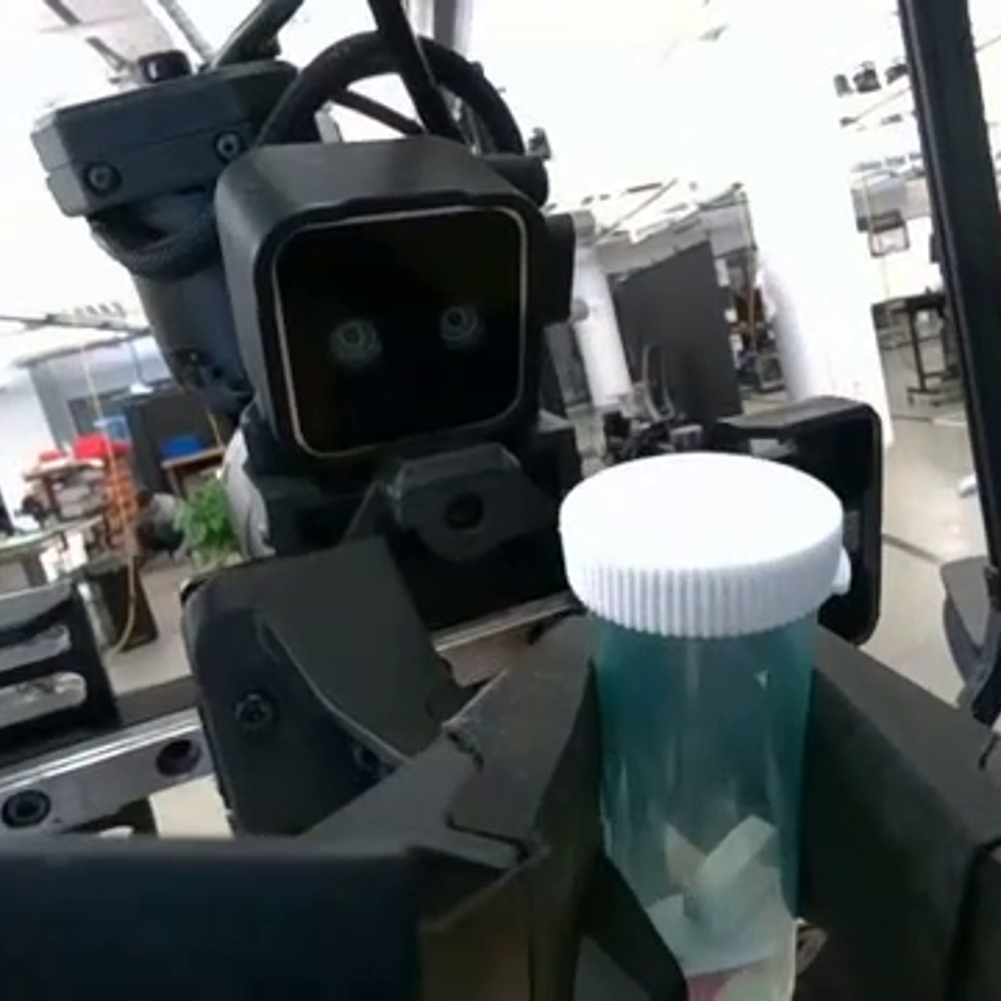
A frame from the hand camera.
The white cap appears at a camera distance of 8 cm.
